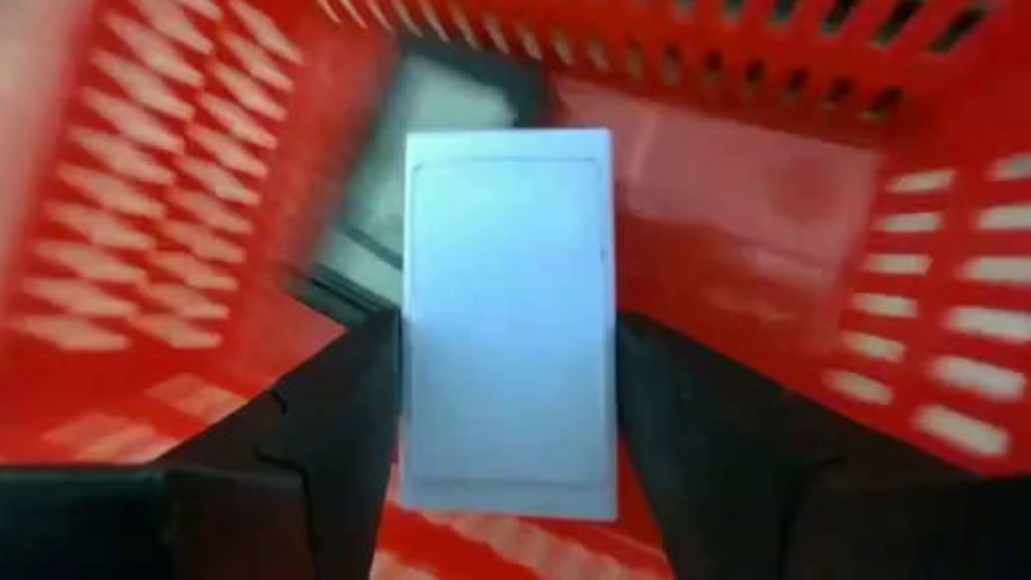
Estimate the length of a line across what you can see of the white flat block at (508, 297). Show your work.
Real span ≈ 6.1 cm
Edge pixels: (508, 130), (508, 513)
Apparent span = 513 - 130 = 383 px
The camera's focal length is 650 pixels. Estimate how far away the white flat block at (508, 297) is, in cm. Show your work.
Distance = focal length * real span / apparent span = 650 * 6.1 / 383 = 10.4 cm
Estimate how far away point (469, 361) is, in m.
0.104
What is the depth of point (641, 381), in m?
0.091
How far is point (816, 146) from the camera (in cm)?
12.1
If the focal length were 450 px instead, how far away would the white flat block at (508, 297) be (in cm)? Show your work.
Distance = focal length * real span / apparent span = 450 * 6.1 / 383 = 7.2 cm
